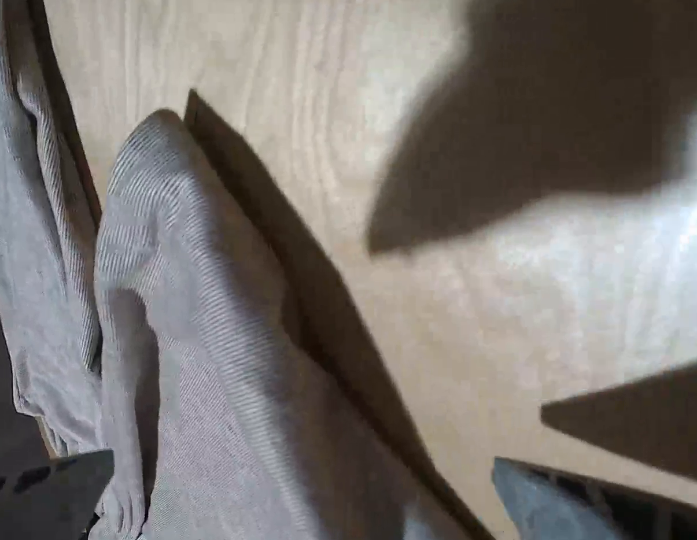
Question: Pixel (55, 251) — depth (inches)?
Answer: Approximately 11.0in

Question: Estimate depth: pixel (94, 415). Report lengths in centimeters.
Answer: Approximately 36.8cm

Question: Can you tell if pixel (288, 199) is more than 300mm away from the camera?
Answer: No

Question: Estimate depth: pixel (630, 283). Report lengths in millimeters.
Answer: Approximately 104mm

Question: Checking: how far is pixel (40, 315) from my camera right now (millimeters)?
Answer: Approximately 388mm

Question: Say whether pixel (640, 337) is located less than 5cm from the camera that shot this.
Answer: No

